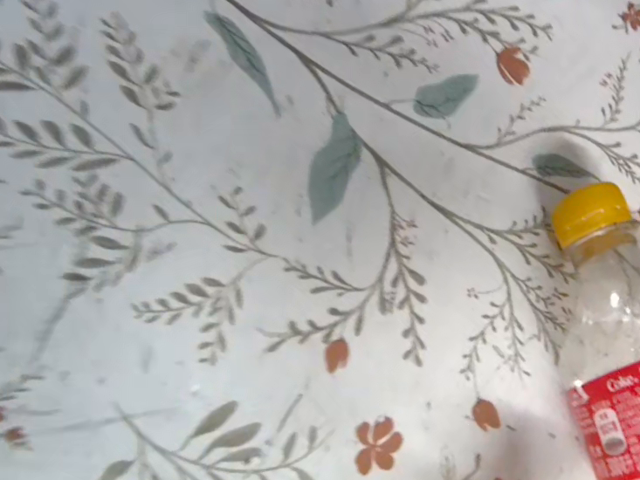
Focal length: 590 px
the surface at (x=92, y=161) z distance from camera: 8.5 inches.
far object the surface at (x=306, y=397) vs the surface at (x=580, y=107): The surface at (x=580, y=107).
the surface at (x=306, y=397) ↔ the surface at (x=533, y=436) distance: 3.2 inches.
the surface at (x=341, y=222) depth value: 8.6 inches.
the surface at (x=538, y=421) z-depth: 8.2 inches.
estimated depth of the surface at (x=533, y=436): 8.2 inches.
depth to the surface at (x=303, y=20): 9.1 inches.
